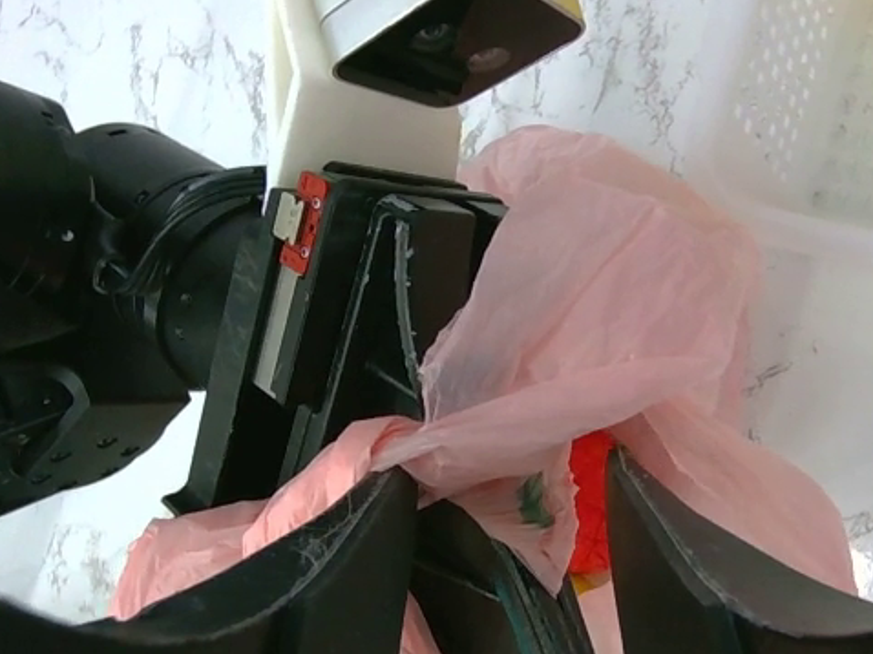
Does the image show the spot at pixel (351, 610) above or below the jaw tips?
below
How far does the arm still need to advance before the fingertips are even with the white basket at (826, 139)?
~0.241 m
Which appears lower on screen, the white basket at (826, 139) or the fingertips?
the fingertips
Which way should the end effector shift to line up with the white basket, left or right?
right
